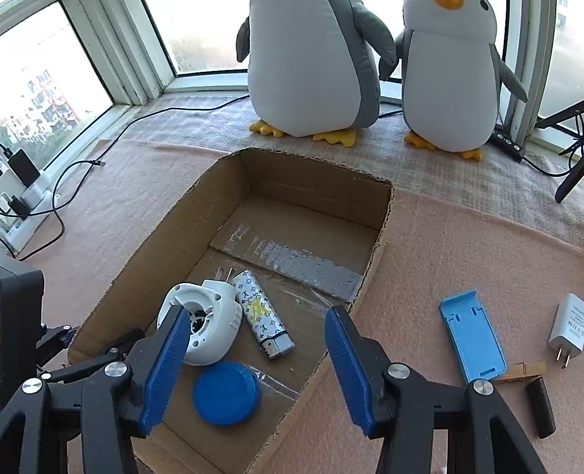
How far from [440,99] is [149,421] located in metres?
0.357

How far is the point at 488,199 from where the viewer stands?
28.2cm

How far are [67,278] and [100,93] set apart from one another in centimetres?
45.2

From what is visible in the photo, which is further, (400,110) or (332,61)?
(400,110)

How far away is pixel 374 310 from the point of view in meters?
0.235

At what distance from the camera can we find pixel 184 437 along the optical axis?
0.186 m

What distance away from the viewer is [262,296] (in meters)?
0.243

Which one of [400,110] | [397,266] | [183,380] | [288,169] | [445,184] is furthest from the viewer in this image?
[400,110]

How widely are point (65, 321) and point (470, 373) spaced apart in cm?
40.5

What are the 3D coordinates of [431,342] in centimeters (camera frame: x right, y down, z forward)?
(11.2, 8.2, 21.0)

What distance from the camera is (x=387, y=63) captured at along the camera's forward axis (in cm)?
29.1

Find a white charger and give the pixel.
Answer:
[569, 327]

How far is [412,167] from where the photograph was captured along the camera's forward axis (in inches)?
12.75

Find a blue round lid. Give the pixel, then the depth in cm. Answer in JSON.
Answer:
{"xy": [226, 393], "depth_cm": 18.8}

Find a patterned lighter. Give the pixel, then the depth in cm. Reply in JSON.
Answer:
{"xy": [263, 320], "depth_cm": 22.8}

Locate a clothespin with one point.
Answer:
(518, 371)

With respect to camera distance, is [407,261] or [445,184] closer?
[407,261]

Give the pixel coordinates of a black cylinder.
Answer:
[542, 402]

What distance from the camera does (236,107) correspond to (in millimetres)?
471

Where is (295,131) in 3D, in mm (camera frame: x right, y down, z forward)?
(6, -136, 373)

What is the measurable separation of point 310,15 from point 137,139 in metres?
0.380

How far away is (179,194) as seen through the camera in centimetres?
35.7

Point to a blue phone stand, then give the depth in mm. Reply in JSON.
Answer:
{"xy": [472, 342], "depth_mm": 193}
